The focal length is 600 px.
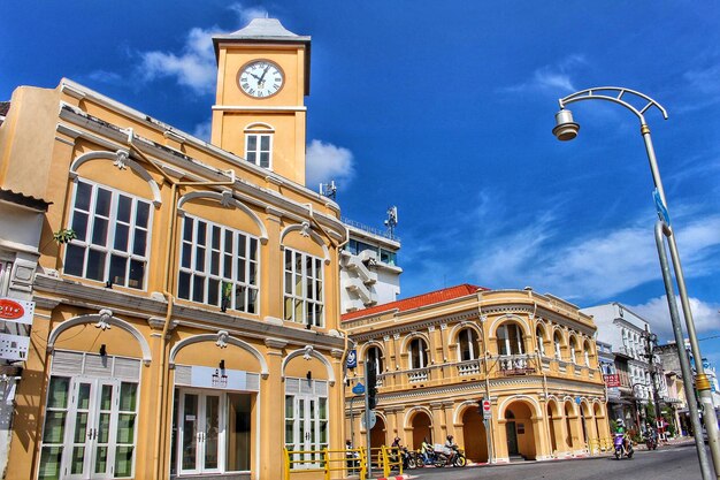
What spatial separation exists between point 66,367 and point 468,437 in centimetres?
2428

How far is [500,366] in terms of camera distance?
29.9 m

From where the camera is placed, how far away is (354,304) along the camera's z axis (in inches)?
1988

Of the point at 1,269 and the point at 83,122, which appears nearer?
the point at 1,269

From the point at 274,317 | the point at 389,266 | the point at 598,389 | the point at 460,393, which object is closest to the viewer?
the point at 274,317

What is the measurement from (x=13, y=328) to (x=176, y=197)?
5.12 meters

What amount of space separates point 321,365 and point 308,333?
119 cm

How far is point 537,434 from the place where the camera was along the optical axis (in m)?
29.0

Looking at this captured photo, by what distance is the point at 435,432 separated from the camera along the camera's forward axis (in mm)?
31141

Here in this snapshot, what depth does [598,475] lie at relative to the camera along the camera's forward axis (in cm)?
1677

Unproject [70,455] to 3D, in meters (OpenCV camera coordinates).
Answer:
(-5.72, 4.25, 11.82)

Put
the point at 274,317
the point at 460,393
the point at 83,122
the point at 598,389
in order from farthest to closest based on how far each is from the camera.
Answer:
the point at 598,389, the point at 460,393, the point at 274,317, the point at 83,122

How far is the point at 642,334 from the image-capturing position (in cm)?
5906

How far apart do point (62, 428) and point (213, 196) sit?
6.89 meters

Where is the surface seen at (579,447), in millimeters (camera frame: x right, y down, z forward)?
(11664, 11021, 31828)

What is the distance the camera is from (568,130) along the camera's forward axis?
1038 cm

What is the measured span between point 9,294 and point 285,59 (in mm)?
13992

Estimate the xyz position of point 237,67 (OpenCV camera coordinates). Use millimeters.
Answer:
(-4562, -6425, 22266)

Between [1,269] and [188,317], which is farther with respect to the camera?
[188,317]

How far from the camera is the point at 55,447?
11656 millimetres

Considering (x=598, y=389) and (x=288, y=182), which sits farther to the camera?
(x=598, y=389)

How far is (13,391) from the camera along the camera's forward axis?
10977mm

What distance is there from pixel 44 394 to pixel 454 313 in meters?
23.2
